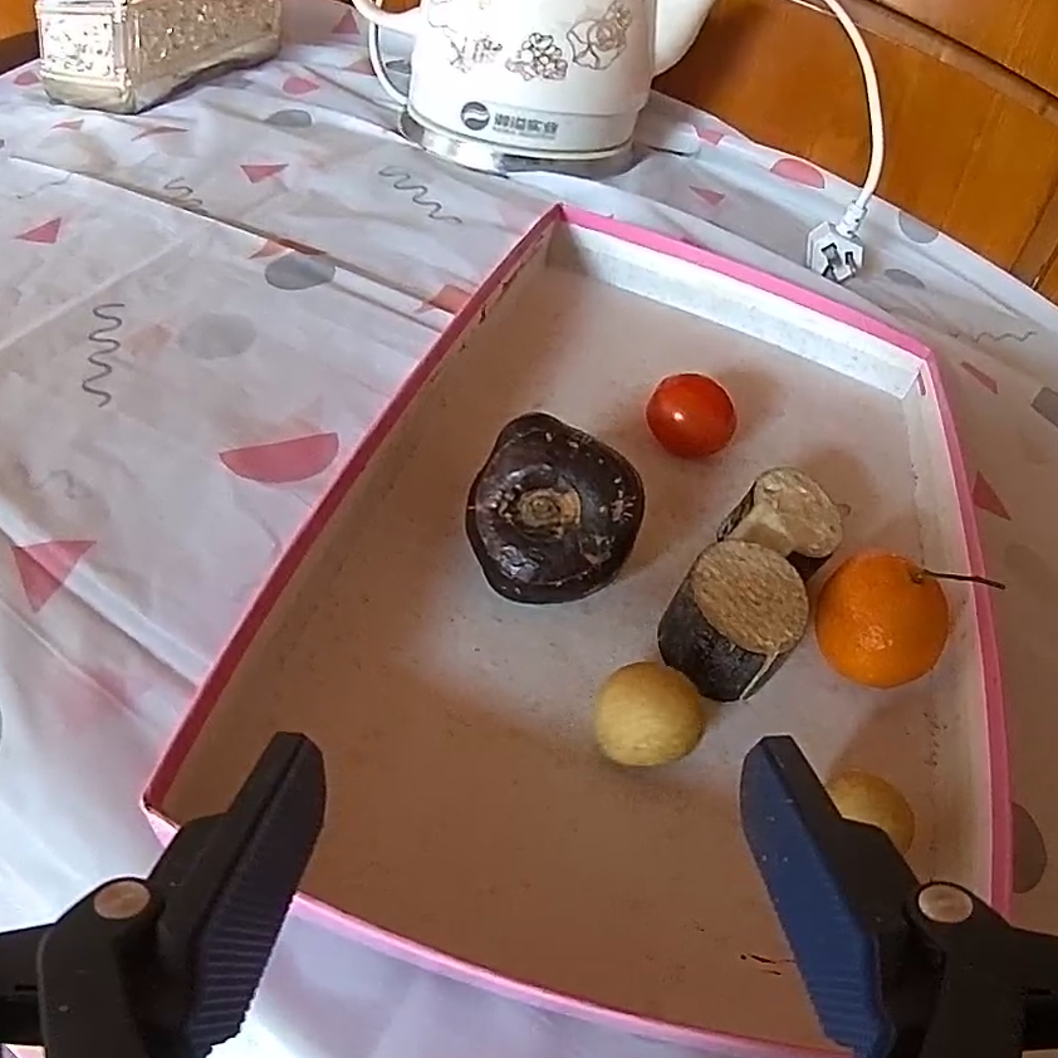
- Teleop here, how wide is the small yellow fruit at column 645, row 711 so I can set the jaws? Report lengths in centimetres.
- Around 2.6 cm
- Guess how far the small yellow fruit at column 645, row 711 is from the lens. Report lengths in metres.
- Around 0.168 m
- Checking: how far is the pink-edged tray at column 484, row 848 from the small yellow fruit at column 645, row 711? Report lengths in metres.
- Around 0.047 m
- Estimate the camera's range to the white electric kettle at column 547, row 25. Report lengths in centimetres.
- Around 34.6 cm
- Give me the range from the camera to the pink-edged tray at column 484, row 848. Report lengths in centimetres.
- Around 16.2 cm
